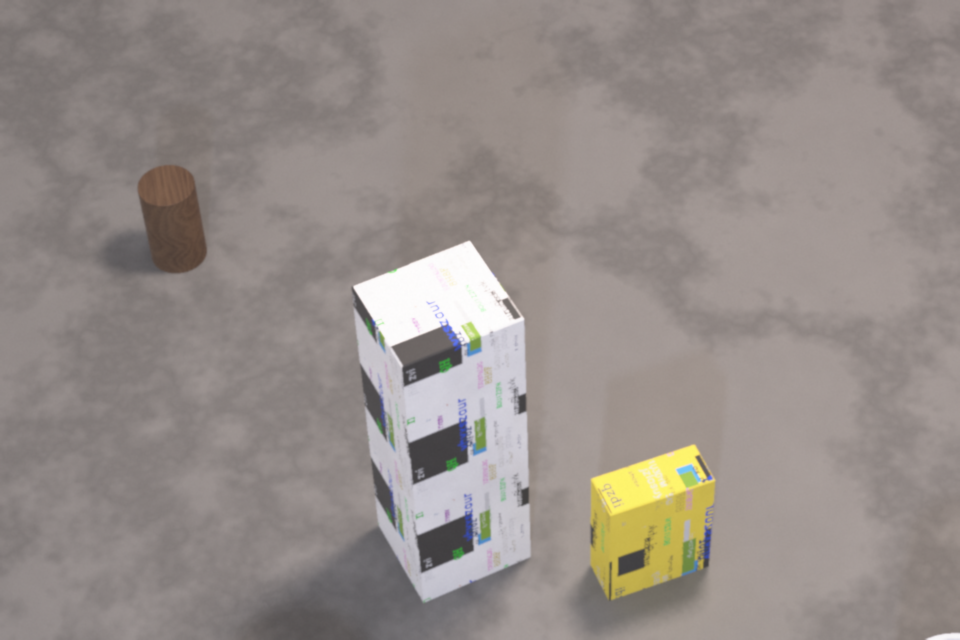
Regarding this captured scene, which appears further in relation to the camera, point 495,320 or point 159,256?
point 159,256

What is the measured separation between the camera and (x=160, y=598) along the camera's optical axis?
4.534 feet

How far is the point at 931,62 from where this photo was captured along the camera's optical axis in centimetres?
167.1

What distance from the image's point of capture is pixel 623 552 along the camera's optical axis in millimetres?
1336

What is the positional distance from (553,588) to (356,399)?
0.196m

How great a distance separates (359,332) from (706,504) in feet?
0.769

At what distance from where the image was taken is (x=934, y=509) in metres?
1.406

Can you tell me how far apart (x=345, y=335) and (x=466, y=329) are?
0.308 metres

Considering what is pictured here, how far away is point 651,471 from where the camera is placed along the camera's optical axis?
132.2cm

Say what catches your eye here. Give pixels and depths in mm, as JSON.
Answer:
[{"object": "cylinder", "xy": [172, 218], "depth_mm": 1516}]

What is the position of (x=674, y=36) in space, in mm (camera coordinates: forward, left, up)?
(1699, -146, 213)

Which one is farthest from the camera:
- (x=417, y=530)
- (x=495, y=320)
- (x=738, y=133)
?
(x=738, y=133)

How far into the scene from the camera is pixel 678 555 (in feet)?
4.466

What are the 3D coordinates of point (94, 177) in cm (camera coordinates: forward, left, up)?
(162.2, 27.6, 10.2)

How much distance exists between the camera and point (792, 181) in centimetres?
159.6

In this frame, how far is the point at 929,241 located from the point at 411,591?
44.9 cm

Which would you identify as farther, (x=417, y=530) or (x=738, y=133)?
(x=738, y=133)

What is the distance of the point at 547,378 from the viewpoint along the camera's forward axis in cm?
148.6
